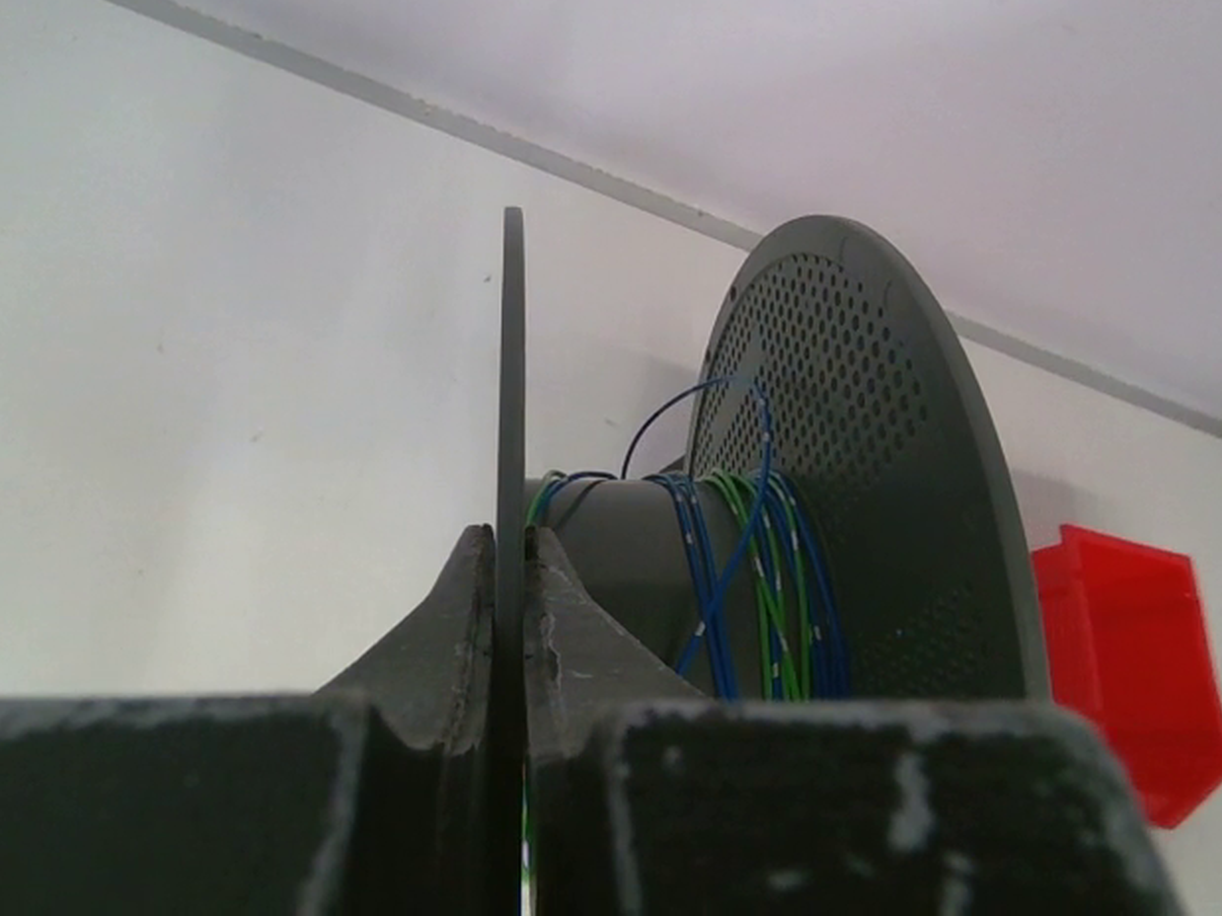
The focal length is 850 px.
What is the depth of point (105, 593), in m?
0.42
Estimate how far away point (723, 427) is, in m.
0.21
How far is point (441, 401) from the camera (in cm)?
52.0
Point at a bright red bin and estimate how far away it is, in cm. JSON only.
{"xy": [1118, 589], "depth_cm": 60.8}
